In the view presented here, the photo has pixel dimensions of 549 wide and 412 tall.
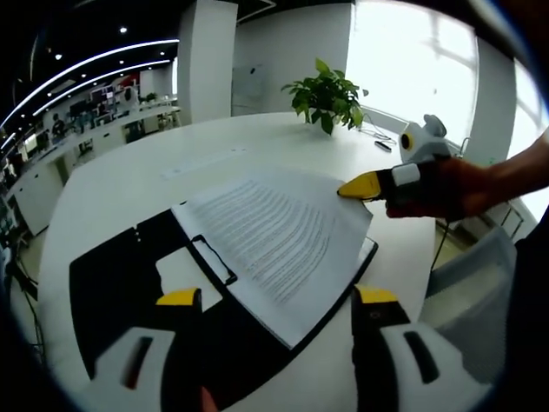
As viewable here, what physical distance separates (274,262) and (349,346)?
14.7 centimetres

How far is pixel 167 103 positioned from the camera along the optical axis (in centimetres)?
372.1

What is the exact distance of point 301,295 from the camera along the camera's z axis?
196 millimetres

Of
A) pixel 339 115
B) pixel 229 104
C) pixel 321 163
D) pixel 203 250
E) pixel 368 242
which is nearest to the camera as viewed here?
pixel 203 250

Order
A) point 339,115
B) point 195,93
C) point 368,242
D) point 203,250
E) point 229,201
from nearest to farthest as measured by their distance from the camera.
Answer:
point 203,250 < point 368,242 < point 229,201 < point 339,115 < point 195,93

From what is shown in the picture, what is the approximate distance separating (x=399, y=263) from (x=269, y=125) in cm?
86.0

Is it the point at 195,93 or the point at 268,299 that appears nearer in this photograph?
the point at 268,299

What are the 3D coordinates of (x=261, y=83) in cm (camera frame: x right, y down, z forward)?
(-22.2, -210.5, 262.5)

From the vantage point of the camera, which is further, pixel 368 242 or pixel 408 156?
pixel 368 242

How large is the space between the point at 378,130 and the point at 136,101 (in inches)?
175.22

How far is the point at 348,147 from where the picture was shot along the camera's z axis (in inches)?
28.09

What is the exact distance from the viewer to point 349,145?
2.402 feet

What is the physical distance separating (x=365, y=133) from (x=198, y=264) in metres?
1.23

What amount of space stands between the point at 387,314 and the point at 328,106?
2.725 ft

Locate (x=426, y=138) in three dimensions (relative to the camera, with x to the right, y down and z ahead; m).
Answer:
(0.192, -0.085, 0.159)

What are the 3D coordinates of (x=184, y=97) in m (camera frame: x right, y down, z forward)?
(-1.370, -1.641, 2.184)

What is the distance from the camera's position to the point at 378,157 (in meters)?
0.66

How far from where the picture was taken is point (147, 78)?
4090mm

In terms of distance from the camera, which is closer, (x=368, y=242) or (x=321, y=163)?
(x=368, y=242)

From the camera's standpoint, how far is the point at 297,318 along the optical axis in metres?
0.17

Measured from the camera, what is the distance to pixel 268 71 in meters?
2.44

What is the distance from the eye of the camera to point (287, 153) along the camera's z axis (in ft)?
1.87

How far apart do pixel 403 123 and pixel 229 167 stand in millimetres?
2242
